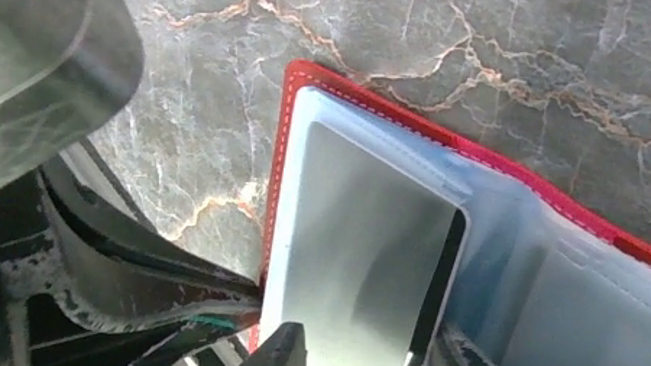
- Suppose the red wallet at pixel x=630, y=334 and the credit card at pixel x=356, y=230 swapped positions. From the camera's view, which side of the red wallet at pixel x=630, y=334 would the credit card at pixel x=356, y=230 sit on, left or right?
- Right.
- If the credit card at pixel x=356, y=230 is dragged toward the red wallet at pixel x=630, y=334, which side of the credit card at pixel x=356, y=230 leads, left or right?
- Right.
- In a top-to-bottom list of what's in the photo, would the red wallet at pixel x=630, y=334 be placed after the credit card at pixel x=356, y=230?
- Yes.
